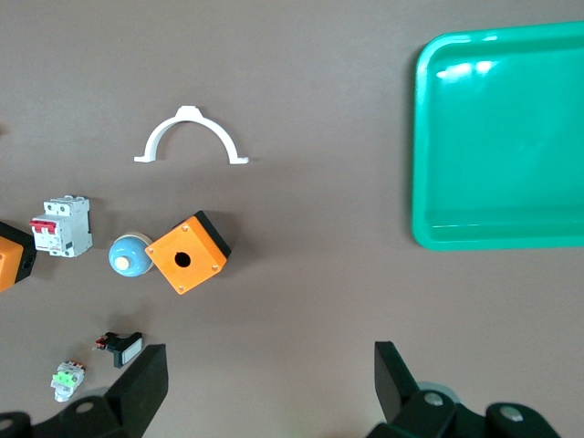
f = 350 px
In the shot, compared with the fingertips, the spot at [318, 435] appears lower.
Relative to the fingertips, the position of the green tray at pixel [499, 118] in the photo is higher.
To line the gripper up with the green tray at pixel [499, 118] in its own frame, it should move 10.7in right and 6.1in up.
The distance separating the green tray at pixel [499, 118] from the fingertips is 16.9in.
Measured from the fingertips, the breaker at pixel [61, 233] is 16.6in away.
